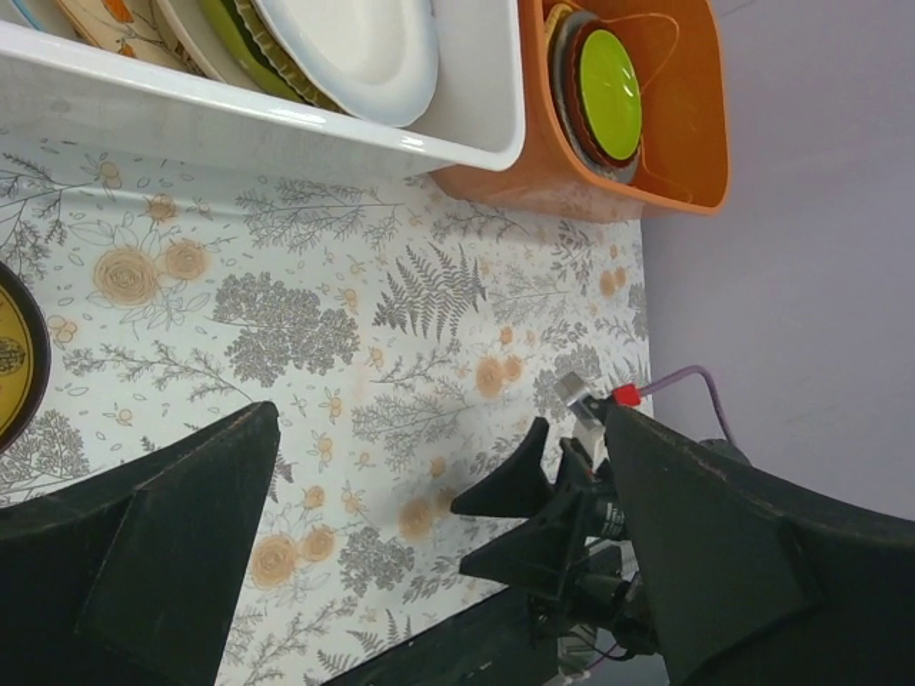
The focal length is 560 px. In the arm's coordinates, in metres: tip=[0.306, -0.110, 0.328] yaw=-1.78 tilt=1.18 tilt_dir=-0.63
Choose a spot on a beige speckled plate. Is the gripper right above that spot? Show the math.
Beige speckled plate: pixel (122, 27)
Where the gripper would land: (118, 415)
Gap right in the image ≈ -0.031 m
Gap up in the image ≈ 0.229 m
Image right, in the arm's axes = (cos(yaw), sin(yaw)) = (cos(-1.78), sin(-1.78)) = (-0.208, -0.978)
Image up, in the arm's axes = (-sin(yaw), cos(yaw)) = (0.978, -0.208)
Move = gap right × image right + gap up × image up = -0.031 × (-0.208, -0.978) + 0.229 × (0.978, -0.208) = (0.230, -0.017) m
New position = tip + move = (0.306, -0.110) + (0.230, -0.017) = (0.536, -0.127) m
Distance to move = √(0.230² + (-0.017)²) = 0.231 m
Lined up (within 0.02 m)? 0.231 ≥ 0.02, so no
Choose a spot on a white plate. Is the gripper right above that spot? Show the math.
White plate: pixel (366, 50)
Where the gripper would land: (118, 415)
Gap right in the image ≈ 0.117 m
Gap up in the image ≈ 0.267 m
Image right, in the arm's axes = (cos(yaw), sin(yaw)) = (cos(-1.78), sin(-1.78)) = (-0.208, -0.978)
Image up, in the arm's axes = (-sin(yaw), cos(yaw)) = (0.978, -0.208)
Move = gap right × image right + gap up × image up = 0.117 × (-0.208, -0.978) + 0.267 × (0.978, -0.208) = (0.237, -0.170) m
New position = tip + move = (0.306, -0.110) + (0.237, -0.170) = (0.543, -0.280) m
Distance to move = √(0.237² + (-0.170)²) = 0.292 m
Lined up (within 0.02 m)? 0.292 ≥ 0.02, so no
